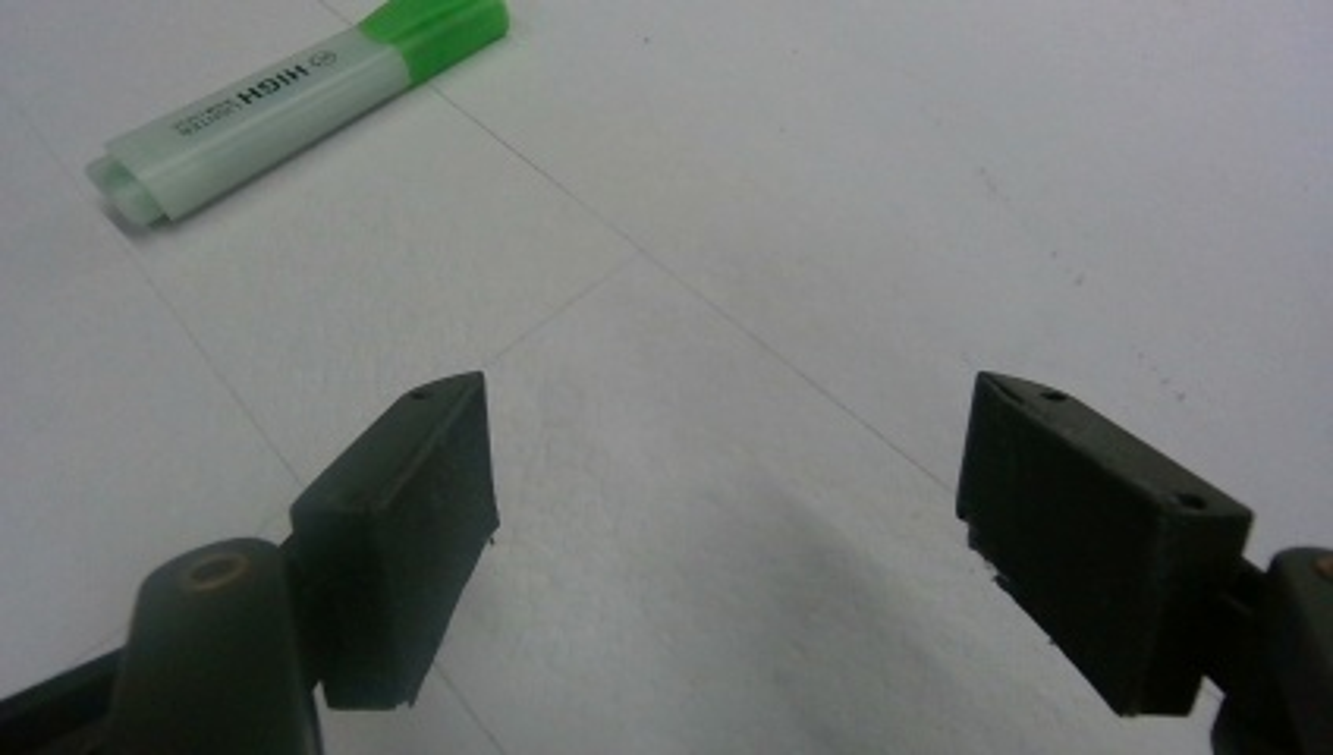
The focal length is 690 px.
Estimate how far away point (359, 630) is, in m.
0.066
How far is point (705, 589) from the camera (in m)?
0.129
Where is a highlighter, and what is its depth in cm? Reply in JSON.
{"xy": [297, 105], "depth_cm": 18.1}
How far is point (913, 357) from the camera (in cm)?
15.7
